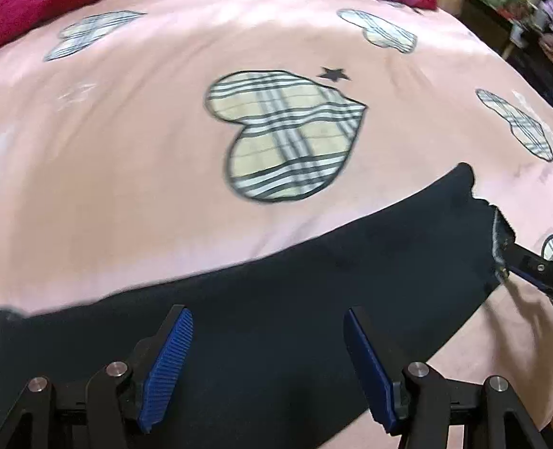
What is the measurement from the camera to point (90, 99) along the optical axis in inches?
11.36

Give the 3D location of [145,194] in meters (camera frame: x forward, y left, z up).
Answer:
(0.237, 0.113, 0.026)

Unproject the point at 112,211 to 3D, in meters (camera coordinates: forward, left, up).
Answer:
(0.225, 0.140, 0.012)

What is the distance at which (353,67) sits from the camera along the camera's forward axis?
397 mm

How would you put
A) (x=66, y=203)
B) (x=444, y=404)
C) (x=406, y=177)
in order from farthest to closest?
(x=406, y=177) → (x=66, y=203) → (x=444, y=404)

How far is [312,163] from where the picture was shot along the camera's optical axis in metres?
0.281

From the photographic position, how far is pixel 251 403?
0.161m

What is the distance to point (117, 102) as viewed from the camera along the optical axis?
0.292 metres

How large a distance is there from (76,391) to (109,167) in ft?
0.766

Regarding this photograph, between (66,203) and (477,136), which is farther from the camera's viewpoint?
(477,136)

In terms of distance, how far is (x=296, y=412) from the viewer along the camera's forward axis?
0.530 feet

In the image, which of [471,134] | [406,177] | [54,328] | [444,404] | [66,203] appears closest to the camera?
[444,404]

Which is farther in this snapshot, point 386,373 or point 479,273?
point 479,273

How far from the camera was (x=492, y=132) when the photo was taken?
0.381 m

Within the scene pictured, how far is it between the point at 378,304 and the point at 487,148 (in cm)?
33.4

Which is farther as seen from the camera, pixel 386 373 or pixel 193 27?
pixel 193 27

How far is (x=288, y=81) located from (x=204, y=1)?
0.346m

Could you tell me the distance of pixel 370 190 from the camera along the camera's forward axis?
273mm

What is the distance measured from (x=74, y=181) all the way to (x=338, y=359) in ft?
0.901

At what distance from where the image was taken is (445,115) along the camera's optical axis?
14.74 inches

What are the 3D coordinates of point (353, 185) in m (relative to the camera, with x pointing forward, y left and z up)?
(0.273, -0.073, 0.038)

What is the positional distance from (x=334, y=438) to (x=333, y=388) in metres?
0.036

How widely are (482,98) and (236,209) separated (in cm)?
55.0
